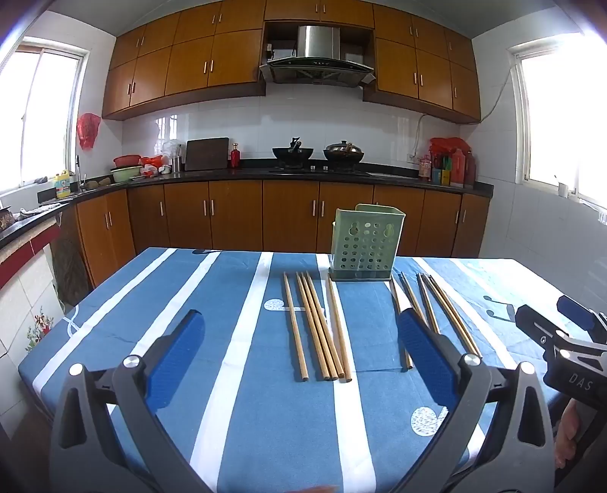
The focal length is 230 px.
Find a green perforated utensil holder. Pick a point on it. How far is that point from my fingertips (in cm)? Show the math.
Where the fingertips would meet: at (302, 308), depth ~ 13.1 cm
Green perforated utensil holder: at (365, 233), depth ~ 42.3 cm
Ahead = object depth - fingertip depth = 42.3 - 13.1 = 29.2 cm
Right of the fingertips ~ 11.7 cm
Down from the fingertips ~ -6.0 cm
Straight-line distance = sqrt(ahead**2 + right**2 + down**2) = sqrt(29.2**2 + 11.7**2 + (-6.0)**2) = 32.0 cm
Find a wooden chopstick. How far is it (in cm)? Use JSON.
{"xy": [289, 298], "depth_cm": 39.0}
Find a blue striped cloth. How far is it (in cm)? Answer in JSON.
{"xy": [251, 428], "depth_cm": 17.0}
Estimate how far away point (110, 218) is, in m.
1.284
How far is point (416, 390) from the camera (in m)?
0.209
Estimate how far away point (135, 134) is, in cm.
180.5
